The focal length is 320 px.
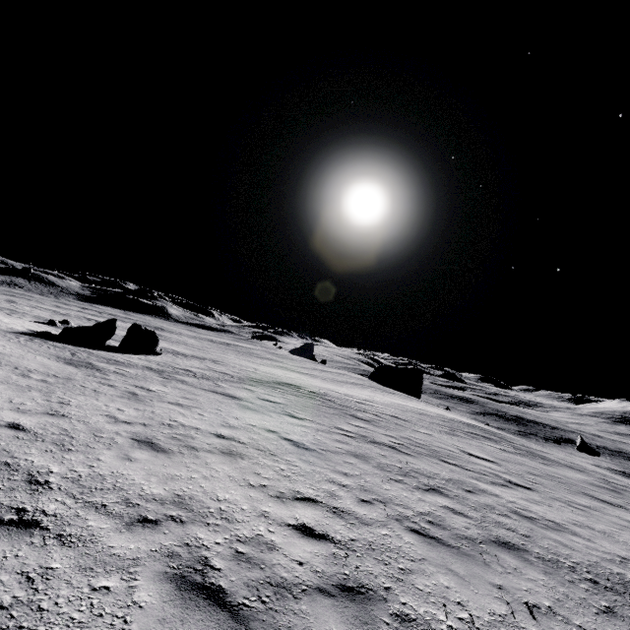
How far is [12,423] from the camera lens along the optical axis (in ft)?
19.7

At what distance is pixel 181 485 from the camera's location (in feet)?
17.3

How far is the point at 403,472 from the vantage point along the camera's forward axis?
8.99 m

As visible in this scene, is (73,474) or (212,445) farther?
(212,445)

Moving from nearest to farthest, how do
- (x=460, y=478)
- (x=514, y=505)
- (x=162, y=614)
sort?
(x=162, y=614) < (x=514, y=505) < (x=460, y=478)

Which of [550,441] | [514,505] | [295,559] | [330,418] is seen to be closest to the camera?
[295,559]

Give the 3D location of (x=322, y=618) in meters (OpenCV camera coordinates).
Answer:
(0.08, 3.20, 3.32)

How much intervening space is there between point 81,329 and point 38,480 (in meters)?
20.4

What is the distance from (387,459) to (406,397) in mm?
38615

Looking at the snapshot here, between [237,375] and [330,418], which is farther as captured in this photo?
[237,375]

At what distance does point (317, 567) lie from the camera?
408 centimetres

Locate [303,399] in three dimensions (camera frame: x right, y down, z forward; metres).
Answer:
(-0.65, 4.85, 18.14)

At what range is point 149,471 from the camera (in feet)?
18.1

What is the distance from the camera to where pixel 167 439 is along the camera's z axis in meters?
7.14

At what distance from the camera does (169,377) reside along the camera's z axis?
50.9 feet

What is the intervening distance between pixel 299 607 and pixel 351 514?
8.40 feet

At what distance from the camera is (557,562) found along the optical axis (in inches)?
234

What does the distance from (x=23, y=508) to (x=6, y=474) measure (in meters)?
0.96

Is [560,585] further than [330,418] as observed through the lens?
No

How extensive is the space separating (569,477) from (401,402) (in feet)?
62.3

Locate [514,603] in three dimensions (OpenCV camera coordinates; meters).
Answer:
(2.79, 4.04, 4.41)

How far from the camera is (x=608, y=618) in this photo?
4656mm

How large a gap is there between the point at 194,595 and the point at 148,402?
7.74 metres
